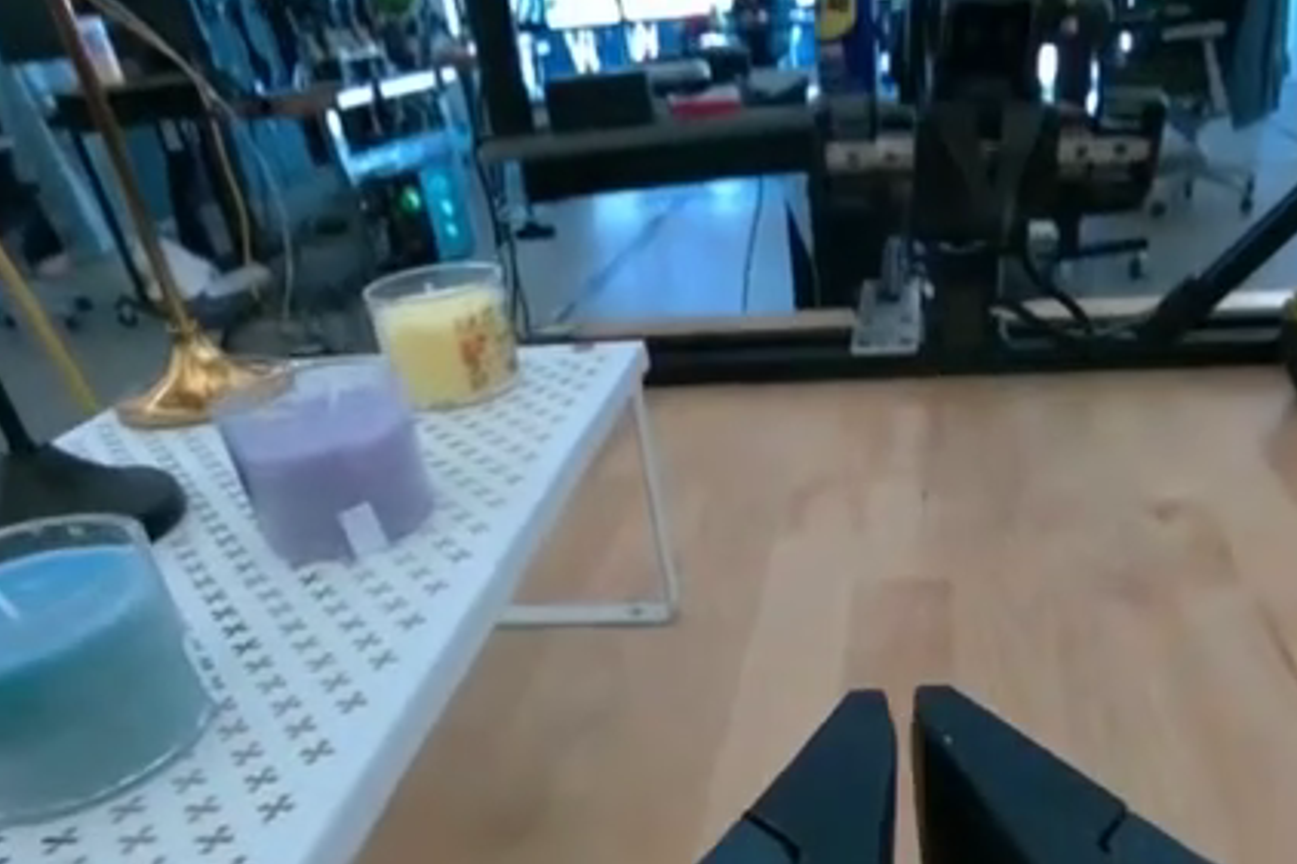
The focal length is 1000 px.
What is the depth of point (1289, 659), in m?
0.42
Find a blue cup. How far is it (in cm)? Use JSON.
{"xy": [35, 662], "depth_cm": 18.3}
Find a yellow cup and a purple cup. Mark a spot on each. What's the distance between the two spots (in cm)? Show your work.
Yellow cup: at (447, 333), depth ≈ 36.8 cm
Purple cup: at (333, 471), depth ≈ 27.1 cm
Difference in the image plane ≈ 5.9 cm
Depth difference = 36.8 − 27.1 = 9.7 cm
Straight-line distance = √(difference in the image plane² + depth difference²) = √(5.9² + 9.7²) = 11.4 cm
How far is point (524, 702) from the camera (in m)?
0.44
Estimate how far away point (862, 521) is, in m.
0.56
